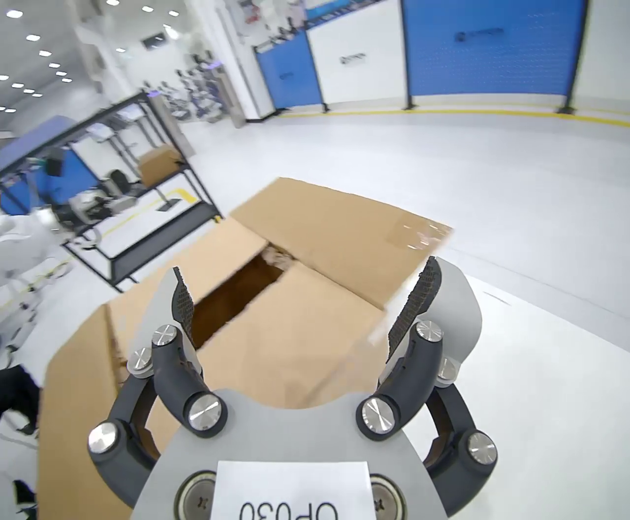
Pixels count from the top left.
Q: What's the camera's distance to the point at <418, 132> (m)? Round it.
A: Maybe 2.07 metres.
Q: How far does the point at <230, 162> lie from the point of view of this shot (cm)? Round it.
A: 319 centimetres or so.
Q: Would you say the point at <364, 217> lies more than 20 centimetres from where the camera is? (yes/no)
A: Yes.
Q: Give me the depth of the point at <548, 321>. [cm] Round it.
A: That's 27 centimetres.
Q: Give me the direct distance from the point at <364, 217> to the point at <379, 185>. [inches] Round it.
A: Roughly 62 inches.
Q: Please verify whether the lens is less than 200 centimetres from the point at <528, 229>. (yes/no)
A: Yes.
